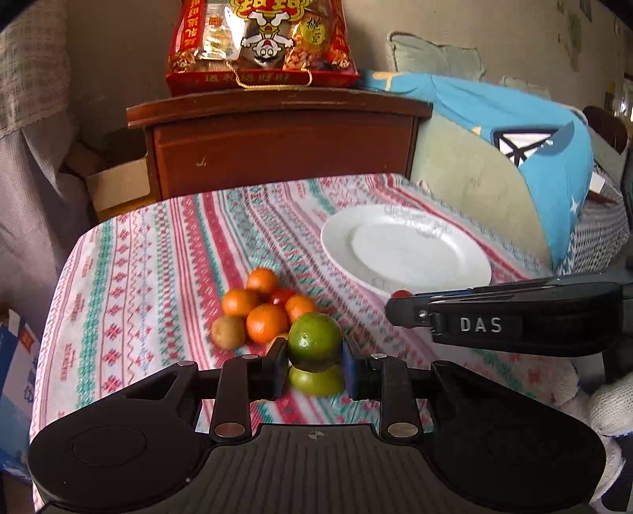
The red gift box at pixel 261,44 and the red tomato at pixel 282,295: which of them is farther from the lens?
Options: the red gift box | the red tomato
the red gift box
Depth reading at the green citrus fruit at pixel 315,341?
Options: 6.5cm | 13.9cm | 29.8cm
13.9cm
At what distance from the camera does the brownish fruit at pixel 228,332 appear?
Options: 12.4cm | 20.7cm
20.7cm
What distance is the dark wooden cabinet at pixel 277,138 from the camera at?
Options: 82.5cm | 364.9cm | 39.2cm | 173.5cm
39.2cm
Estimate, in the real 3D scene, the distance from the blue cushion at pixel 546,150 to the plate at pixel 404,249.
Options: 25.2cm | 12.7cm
25.2cm
